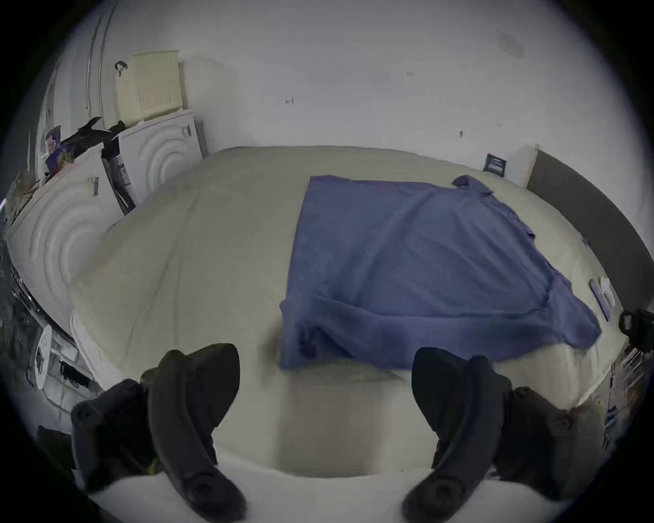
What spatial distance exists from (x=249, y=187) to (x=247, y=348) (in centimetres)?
43.3

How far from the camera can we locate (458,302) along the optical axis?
22.0 cm

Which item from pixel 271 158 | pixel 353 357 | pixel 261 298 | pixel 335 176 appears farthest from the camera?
pixel 271 158

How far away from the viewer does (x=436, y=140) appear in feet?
2.72

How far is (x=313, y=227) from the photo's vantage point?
324mm

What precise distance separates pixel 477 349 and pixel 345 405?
16.4cm

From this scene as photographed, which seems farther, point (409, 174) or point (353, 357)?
point (409, 174)

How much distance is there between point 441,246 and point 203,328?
1.221 feet

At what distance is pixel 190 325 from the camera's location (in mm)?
197

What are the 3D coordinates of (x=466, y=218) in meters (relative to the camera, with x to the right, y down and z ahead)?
(0.307, -0.097, 0.348)

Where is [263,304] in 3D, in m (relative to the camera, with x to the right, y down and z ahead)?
(-0.078, 0.051, 0.223)

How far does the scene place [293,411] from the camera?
0.469 ft

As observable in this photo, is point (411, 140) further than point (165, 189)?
Yes

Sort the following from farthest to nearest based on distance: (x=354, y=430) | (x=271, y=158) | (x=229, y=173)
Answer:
(x=271, y=158), (x=229, y=173), (x=354, y=430)

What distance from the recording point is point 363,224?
329 millimetres

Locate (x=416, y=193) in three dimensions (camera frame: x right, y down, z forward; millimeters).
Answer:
(212, -164, 411)

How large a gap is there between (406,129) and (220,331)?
1.16 metres

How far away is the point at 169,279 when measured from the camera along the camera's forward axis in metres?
0.25

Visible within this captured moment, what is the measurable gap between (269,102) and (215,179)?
680 mm

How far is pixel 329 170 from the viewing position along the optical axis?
56.2 centimetres

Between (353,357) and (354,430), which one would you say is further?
(353,357)

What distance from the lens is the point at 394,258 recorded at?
27.4 centimetres

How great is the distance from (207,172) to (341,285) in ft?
2.46
